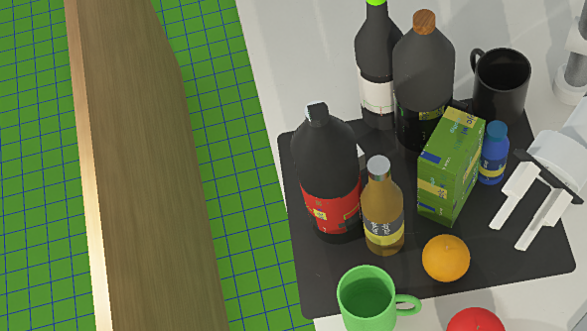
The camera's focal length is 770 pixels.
If I'm looking through this camera, how far away is the bottle at <329, 174>? Tell me briefly.
Somewhere near 101 cm.

What's the camera depth reading for the mug at <500, 76>? Tell me briefly.
Somewhere near 129 cm.

What's the 3D distance the mug at <500, 76> to the box at <449, 165>? Answer in a sentence.
I'd say 31 cm.

Give me the range from the camera to point <12, 197>. Tell me briefly.
Roughly 223 cm.

Measure how much further back point <173, 59> is relative to the box at <449, 165>. Answer in a sentence.
It's 121 cm farther away.

